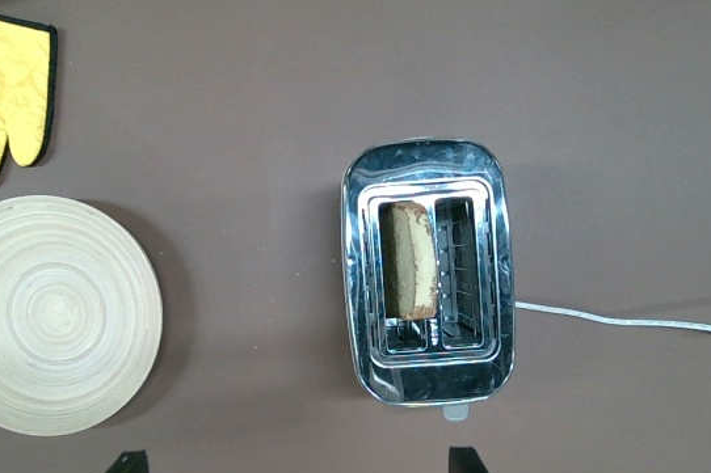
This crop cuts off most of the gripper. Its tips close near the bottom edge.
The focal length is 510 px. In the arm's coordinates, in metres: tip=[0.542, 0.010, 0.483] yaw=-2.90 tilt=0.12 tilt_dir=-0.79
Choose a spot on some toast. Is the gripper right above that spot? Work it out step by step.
Toast: pixel (411, 257)
Spot straight below the gripper: (344, 313)
Offset right in the picture ≈ 0.064 m
Offset up in the picture ≈ 0.069 m
Picture right, in the arm's axes = (cos(yaw), sin(yaw)) = (cos(-2.90), sin(-2.90)) = (-0.971, -0.239)
Picture up, in the arm's axes = (-sin(yaw), cos(yaw)) = (0.239, -0.971)
Move = offset right · picture right + offset up · picture up = 0.064 · (-0.971, -0.239) + 0.069 · (0.239, -0.971) = (-0.046, -0.082) m
Goal = tip + move = (0.542, 0.010) + (-0.046, -0.082) = (0.496, -0.072) m
Length of the move = √((-0.046)² + (-0.082)²) = 0.094 m
Lined up (within 0.02 m)? 0.094 ≥ 0.02, so no
